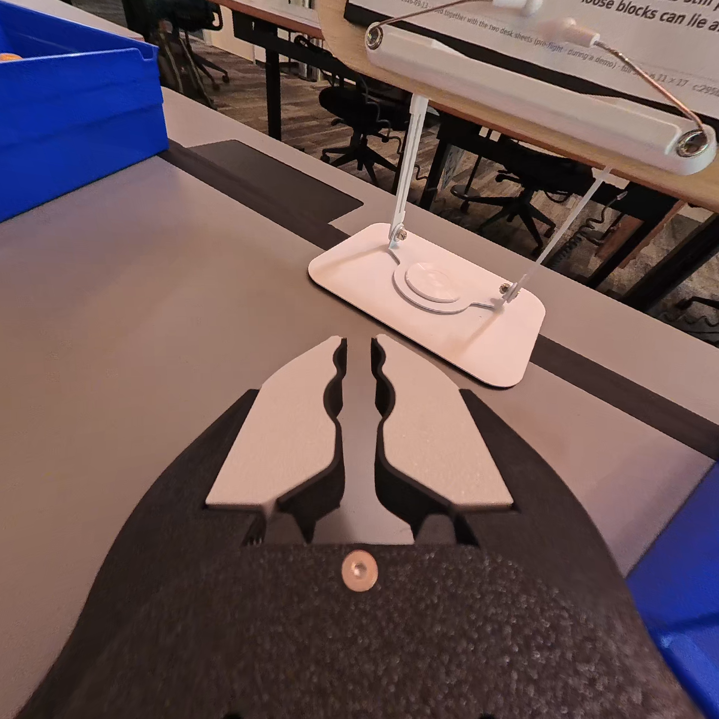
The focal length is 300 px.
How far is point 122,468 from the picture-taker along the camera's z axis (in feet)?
0.541

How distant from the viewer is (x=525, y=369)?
10.43 inches

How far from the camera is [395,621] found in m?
0.044

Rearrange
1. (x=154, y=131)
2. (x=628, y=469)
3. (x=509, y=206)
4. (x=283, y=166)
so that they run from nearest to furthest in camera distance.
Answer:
(x=628, y=469)
(x=154, y=131)
(x=283, y=166)
(x=509, y=206)

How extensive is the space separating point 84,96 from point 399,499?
45.4 centimetres

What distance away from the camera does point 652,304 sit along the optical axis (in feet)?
4.564

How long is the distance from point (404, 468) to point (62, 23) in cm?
61.0

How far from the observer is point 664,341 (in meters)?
0.337

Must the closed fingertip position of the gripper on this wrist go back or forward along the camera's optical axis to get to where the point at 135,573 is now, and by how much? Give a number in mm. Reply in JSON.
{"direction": "back", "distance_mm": 91}

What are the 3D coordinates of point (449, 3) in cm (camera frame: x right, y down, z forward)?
(5.4, -21.6, 18.3)

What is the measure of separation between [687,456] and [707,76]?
0.826 ft

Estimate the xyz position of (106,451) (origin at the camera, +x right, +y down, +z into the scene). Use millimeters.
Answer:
(-141, 51, 169)

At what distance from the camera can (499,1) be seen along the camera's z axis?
165 mm

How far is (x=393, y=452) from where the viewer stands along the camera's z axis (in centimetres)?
7.5

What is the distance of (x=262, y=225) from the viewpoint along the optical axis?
0.340 metres

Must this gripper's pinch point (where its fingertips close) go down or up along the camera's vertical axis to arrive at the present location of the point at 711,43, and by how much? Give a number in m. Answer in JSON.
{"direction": "up", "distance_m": 0.139}

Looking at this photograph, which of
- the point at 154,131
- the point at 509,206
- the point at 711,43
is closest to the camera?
the point at 711,43

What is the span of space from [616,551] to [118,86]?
0.591m

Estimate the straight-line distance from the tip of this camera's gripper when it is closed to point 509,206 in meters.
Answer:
2.236

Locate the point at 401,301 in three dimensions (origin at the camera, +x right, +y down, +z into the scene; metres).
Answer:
(0.041, -0.056, 0.293)

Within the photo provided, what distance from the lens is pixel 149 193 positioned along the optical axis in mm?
340

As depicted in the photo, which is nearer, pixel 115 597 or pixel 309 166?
pixel 115 597

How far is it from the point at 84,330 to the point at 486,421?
0.879 ft

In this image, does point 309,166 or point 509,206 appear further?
point 509,206

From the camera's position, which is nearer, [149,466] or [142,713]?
[142,713]

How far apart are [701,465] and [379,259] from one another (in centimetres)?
32.8

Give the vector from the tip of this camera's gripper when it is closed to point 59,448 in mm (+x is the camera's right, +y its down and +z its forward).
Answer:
(-165, 57, 22)
